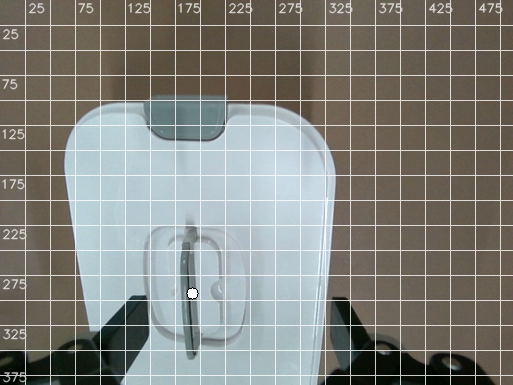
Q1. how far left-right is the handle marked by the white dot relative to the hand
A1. left by 5.1 centimetres

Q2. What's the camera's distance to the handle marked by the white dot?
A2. 28.4 centimetres

